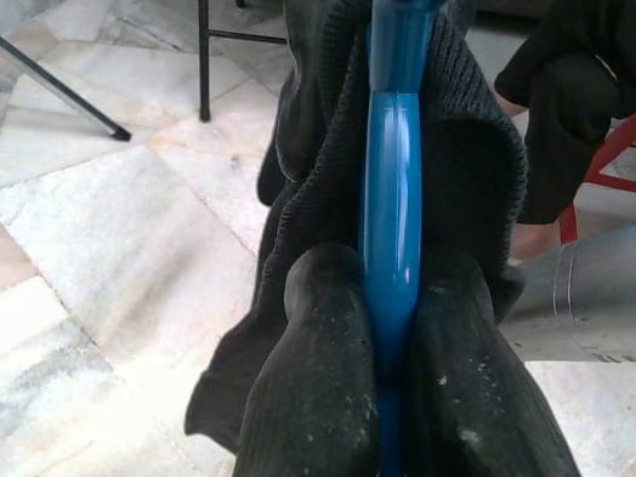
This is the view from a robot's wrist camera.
**I want to know how far the spot at (x=473, y=131) is from the camera.**
88 mm.

**So how far away from us is the spot at (x=331, y=92) in this picture?**
105 mm.

**Find the depth of the spot at (x=358, y=73).**
92 mm.

**How far is the spot at (x=130, y=142) from me, looking through this camera?**
1046 mm.

**I need the actual distance from the spot at (x=107, y=282) to the spot at (x=473, y=131), not the on-screen one.**
905 mm.

**Of the spot at (x=77, y=51) and the spot at (x=501, y=274), which is a longer way from the camera?**
The spot at (x=77, y=51).

